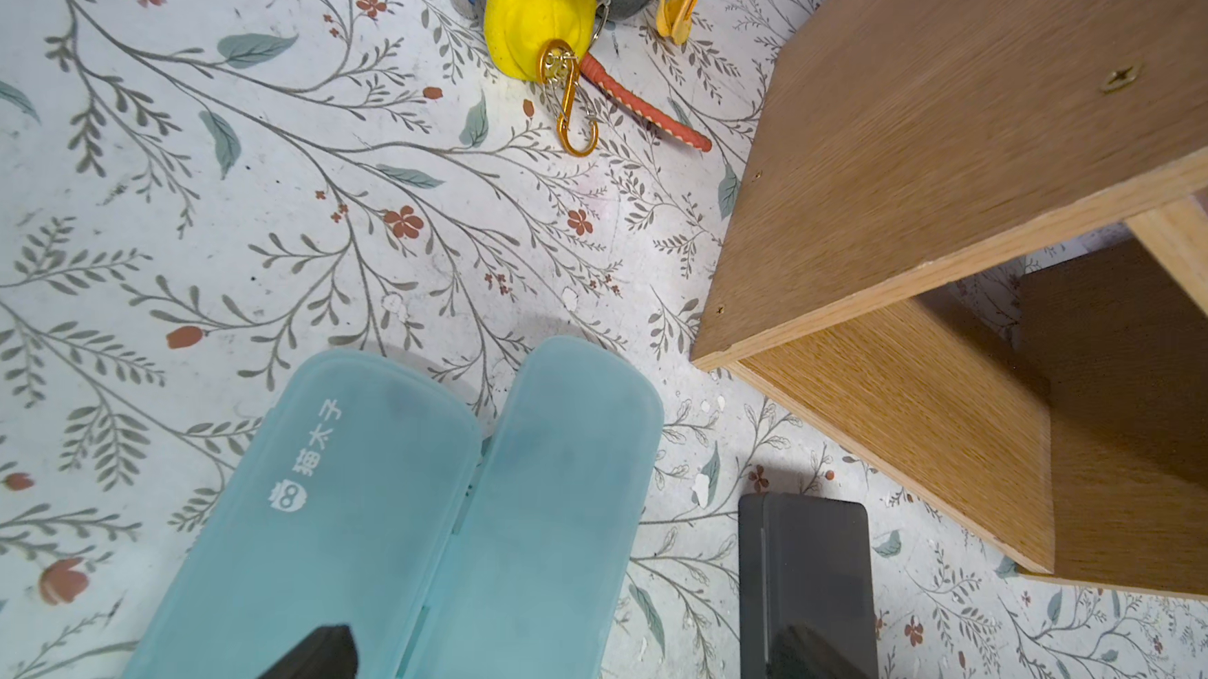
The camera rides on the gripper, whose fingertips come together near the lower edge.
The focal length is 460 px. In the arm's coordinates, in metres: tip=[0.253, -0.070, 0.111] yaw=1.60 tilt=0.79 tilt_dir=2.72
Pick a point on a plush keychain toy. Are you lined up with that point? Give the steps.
Plush keychain toy: pixel (540, 15)
Where the gripper would land, going straight down: (479, 579)
Gap right in the image ≈ 0.014 m
Gap up in the image ≈ 0.231 m
Image right, in the arm's axes = (cos(yaw), sin(yaw)) = (cos(1.60), sin(1.60)) = (-0.029, 1.000)
Image up, in the arm's axes = (-sin(yaw), cos(yaw)) = (-1.000, -0.029)
Move = gap right × image right + gap up × image up = 0.014 × (-0.029, 1.000) + 0.231 × (-1.000, -0.029) = (-0.231, 0.007) m
Goal = tip + move = (0.253, -0.070) + (-0.231, 0.007) = (0.022, -0.063) m
Distance to move = √((-0.231)² + 0.007²) = 0.231 m
Lined up (within 0.02 m)? 0.231 ≥ 0.02, so no
